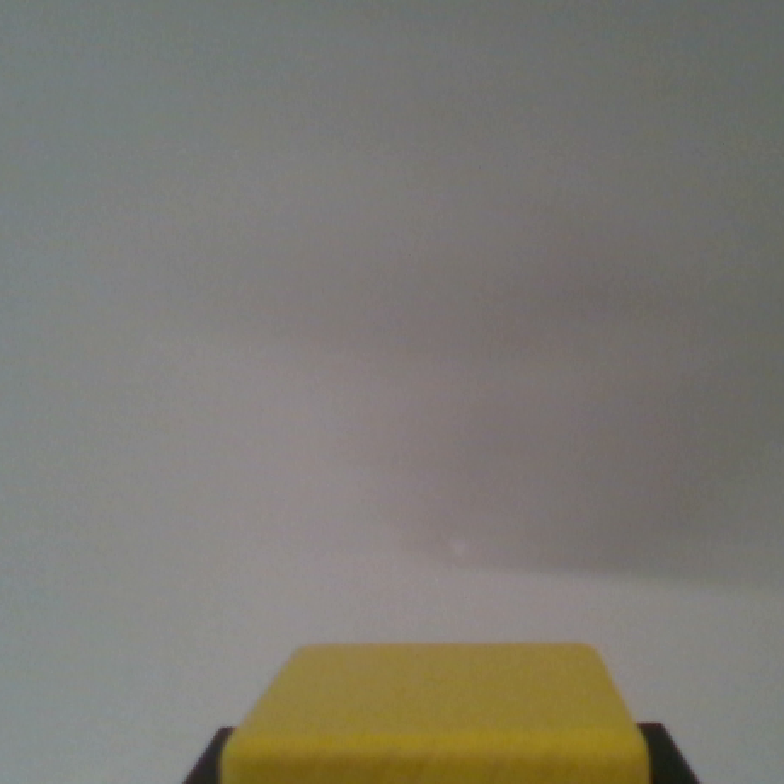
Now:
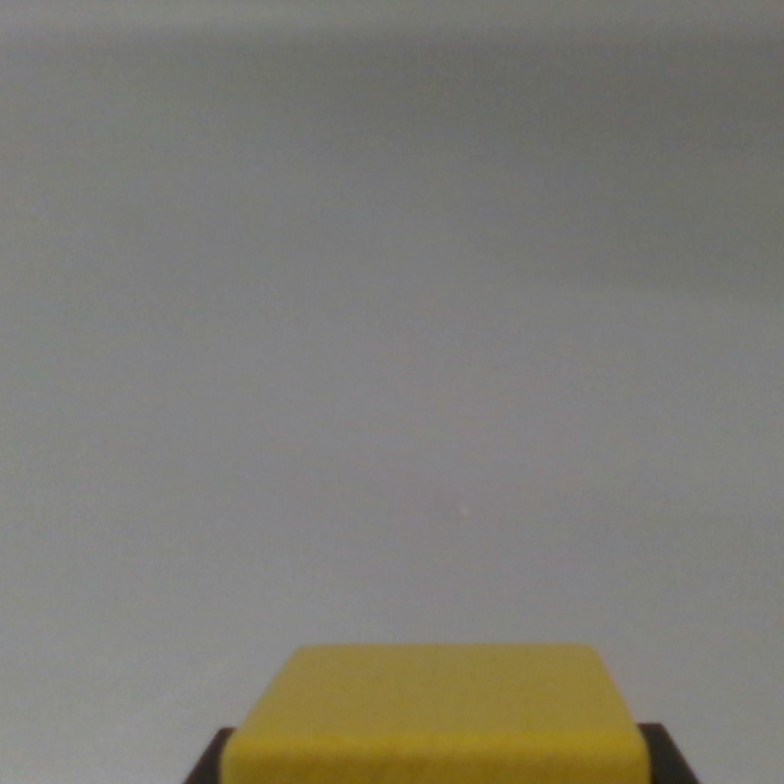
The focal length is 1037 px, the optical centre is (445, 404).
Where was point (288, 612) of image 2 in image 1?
[167, 714]
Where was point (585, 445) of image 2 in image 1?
[657, 438]
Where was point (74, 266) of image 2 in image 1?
out of view
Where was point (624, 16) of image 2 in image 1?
out of view
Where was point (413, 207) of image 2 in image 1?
[373, 43]
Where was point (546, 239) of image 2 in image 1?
[593, 96]
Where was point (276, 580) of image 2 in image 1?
[148, 660]
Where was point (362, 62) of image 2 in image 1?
out of view
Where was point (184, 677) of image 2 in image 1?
out of view
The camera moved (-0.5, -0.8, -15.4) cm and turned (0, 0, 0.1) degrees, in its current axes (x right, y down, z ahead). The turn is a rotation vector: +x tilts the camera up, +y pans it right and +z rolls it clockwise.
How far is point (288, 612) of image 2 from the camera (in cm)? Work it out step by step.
Match in image 1: (167, 714)
Lens distortion: small
Corrected for the turn = (167, 714) rotated by (0, 0, -0.1) degrees = (168, 714)
Shift in x = 168 − 288 = -120 px
Pixels from centre = 168 − 445 = -277 px
Depth = (focal length × move right − pixels from centre × move ahead) ÷ shift = (1037 × (-0.5) − (-277) × (-15.4)) ÷ (-120) = (-518.5 − 4265.8) ÷ (-120) = -4784.3 ÷ (-120) = 39.9 cm
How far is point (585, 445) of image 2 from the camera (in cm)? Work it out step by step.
Match in image 1: (657, 438)
Lens distortion: small
Corrected for the turn = (657, 438) rotated by (0, 0, -0.1) degrees = (657, 438)
Shift in x = 657 − 585 = 72 px
Pixels from centre = 657 − 445 = 212 px
Depth = (focal length × move right − pixels from centre × move ahead) ÷ shift = (1037 × (-0.5) − 212 × (-15.4)) ÷ 72 = (-518.5 − (-3264.8)) ÷ 72 = 2746.3 ÷ 72 = 38.1 cm
